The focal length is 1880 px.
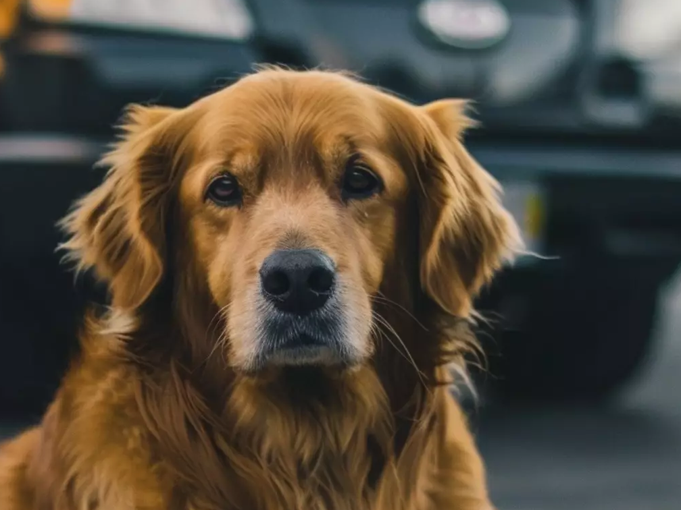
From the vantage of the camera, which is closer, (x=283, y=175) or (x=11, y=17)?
(x=283, y=175)

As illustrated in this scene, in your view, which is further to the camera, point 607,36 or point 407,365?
point 607,36

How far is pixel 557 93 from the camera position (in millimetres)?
5644

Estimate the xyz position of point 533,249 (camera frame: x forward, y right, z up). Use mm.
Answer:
(5382, 553, 17)

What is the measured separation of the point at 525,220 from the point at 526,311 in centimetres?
142

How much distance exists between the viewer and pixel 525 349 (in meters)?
6.60

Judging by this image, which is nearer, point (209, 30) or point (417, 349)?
point (417, 349)

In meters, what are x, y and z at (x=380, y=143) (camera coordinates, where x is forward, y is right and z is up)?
(2.96, 0.06, 0.18)

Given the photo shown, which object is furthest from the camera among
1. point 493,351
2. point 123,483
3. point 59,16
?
point 493,351

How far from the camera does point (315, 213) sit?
111 inches

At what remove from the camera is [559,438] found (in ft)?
18.5

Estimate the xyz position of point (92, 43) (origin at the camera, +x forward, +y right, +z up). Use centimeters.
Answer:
(506, -66, 57)

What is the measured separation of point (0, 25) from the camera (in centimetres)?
516

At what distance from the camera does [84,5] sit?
16.7 feet

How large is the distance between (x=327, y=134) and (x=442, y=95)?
8.46 feet

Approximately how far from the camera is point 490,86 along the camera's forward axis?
5.53 metres

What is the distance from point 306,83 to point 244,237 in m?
0.28

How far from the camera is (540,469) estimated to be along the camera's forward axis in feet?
17.0

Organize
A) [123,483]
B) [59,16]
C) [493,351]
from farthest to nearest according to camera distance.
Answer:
1. [493,351]
2. [59,16]
3. [123,483]

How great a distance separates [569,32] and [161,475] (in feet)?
10.6

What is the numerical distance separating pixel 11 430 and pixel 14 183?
70cm

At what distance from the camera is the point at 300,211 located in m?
2.80

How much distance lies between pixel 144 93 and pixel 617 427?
6.17 ft
